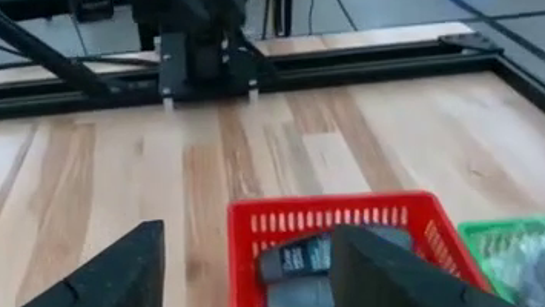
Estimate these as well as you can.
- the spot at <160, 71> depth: 641 millimetres
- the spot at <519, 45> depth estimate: 2934 millimetres
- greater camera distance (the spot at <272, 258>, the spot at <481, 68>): The spot at <481, 68>
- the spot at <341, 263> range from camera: 100 millimetres
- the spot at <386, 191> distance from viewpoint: 479 millimetres
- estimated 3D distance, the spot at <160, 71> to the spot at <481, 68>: 414 millimetres
